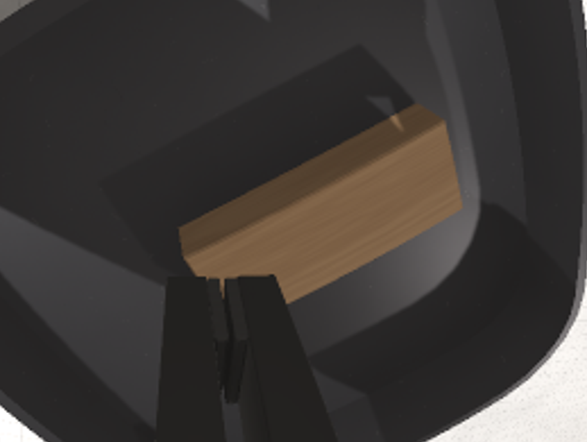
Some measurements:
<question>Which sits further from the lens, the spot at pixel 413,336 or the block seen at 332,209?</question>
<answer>the spot at pixel 413,336</answer>
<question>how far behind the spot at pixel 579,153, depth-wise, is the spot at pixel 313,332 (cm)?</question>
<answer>4.4 centimetres</answer>
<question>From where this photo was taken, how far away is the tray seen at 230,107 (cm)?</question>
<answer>11.4 centimetres</answer>
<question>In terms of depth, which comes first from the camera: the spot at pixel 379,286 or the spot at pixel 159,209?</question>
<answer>the spot at pixel 159,209</answer>
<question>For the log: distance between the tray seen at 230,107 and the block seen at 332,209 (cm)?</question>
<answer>3.6 centimetres</answer>
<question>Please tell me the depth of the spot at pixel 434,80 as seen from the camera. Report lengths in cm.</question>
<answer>12.8 centimetres</answer>
